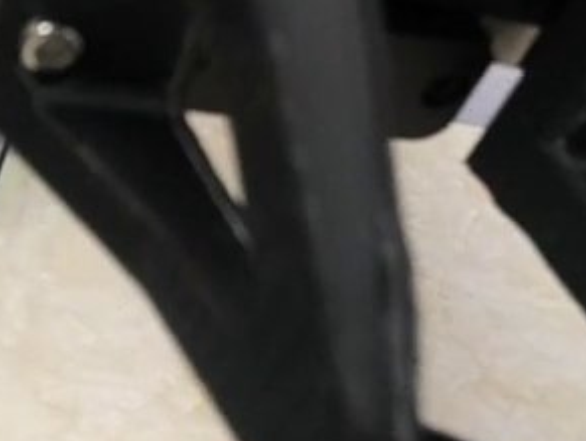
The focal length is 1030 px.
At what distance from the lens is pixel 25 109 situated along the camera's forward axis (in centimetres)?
11.4

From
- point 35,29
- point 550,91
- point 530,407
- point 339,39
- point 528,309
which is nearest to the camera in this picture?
point 339,39

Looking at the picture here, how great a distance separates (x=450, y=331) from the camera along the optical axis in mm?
532

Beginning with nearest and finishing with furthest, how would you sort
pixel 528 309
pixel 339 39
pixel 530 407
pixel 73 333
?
pixel 339 39, pixel 73 333, pixel 530 407, pixel 528 309

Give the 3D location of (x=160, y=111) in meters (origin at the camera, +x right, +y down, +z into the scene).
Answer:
(-0.015, -0.013, 0.119)

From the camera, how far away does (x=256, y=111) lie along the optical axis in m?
0.078

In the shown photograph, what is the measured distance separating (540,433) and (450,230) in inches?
6.53

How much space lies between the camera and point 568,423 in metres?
0.493

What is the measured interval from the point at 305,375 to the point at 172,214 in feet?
0.106

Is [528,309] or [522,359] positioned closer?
[522,359]

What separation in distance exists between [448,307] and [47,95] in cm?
45.2

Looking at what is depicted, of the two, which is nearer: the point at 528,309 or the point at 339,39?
the point at 339,39

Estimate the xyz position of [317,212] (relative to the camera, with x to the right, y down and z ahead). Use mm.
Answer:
(2, -1, 73)

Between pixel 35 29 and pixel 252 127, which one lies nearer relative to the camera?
pixel 252 127

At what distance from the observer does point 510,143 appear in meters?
0.151

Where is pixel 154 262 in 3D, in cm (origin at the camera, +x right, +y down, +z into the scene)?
(-1.3, 0.4, 9.7)

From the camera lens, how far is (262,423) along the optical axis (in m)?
0.079

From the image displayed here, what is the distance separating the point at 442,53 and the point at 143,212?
6.0 cm

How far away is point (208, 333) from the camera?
0.088 metres

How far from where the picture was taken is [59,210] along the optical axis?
535 millimetres

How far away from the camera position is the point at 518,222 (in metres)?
0.147

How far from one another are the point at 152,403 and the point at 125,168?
0.341 meters

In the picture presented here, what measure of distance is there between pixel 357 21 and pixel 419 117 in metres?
0.075
